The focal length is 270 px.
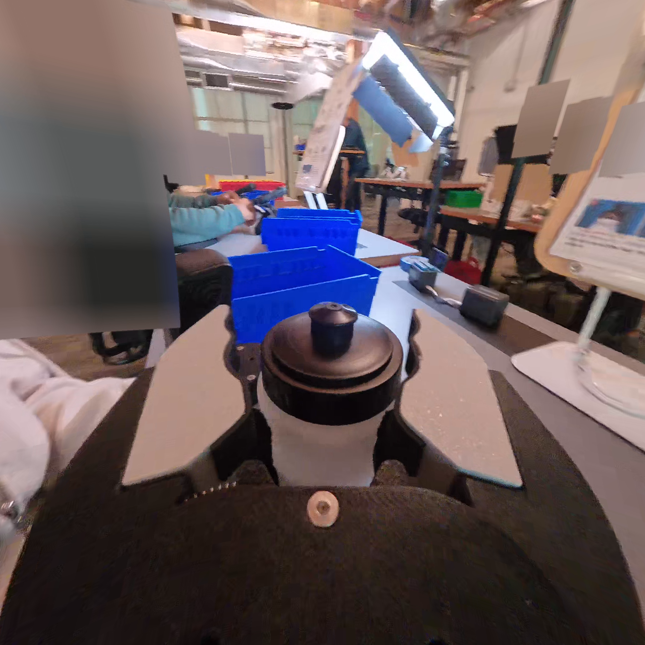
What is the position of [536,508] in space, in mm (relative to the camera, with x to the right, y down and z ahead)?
(43, 37, 54)

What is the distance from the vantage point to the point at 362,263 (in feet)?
1.81

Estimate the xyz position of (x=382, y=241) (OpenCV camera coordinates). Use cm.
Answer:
(22.0, -29.7, 99.2)

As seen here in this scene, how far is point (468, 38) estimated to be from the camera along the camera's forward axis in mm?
4445

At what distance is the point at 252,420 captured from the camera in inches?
3.00

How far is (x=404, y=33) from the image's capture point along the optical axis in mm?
4086

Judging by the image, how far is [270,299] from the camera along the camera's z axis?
0.43m

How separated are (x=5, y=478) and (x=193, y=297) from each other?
0.15 m

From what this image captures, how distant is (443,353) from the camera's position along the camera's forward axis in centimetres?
9.4

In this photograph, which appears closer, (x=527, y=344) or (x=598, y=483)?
(x=598, y=483)

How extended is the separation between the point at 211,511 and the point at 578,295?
120.59 inches

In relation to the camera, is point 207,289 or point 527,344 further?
point 527,344

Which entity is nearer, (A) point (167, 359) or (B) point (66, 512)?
(B) point (66, 512)

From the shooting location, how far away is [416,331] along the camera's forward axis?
0.350 ft

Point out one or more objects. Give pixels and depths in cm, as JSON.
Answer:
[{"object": "lid", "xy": [331, 377], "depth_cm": 10.2}]

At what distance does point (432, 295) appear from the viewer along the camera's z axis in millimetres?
667

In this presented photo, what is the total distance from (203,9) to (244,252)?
4.50 metres

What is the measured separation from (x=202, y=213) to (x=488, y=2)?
521.4 cm
